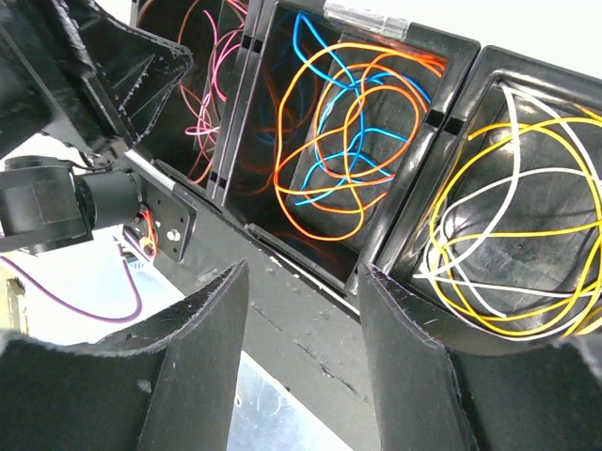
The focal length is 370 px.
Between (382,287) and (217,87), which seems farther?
(217,87)

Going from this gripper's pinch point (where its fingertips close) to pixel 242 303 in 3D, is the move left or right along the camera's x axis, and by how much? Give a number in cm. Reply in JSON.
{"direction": "left", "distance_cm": 2.1}

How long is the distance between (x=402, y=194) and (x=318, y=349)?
19.9cm

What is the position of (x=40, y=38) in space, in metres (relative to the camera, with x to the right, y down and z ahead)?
(-0.112, -0.080, 0.154)

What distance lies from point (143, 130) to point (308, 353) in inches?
9.32

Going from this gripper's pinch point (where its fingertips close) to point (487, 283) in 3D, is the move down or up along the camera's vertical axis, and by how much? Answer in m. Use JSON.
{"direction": "down", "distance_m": 0.020}

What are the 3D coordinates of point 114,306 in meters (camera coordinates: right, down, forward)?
(-0.274, 0.113, 0.524)

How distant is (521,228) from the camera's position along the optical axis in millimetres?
227

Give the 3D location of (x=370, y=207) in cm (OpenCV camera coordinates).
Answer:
(4.8, -1.5, 27.4)

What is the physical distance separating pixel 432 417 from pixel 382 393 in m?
0.039

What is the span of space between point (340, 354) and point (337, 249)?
10.1 centimetres

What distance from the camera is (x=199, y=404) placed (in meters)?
0.081

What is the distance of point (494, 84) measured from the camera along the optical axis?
156 millimetres

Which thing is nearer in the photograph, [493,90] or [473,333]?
[473,333]

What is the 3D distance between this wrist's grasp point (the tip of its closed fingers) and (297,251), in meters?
0.128

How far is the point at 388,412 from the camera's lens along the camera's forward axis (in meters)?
0.094

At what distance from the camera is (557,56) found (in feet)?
0.659

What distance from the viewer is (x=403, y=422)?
7.9cm

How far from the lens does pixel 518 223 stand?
0.227 m

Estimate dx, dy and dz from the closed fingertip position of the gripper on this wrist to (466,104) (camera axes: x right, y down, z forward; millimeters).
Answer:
(73, -72, 13)

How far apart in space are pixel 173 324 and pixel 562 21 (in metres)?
0.243

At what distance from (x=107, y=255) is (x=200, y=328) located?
0.490 metres

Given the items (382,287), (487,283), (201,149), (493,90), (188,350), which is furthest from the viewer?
(201,149)

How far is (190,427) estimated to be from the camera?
7.5 cm

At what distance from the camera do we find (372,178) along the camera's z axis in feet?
0.887

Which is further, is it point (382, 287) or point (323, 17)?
point (323, 17)

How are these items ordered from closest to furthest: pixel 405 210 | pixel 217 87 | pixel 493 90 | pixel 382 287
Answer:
pixel 382 287 < pixel 493 90 < pixel 405 210 < pixel 217 87
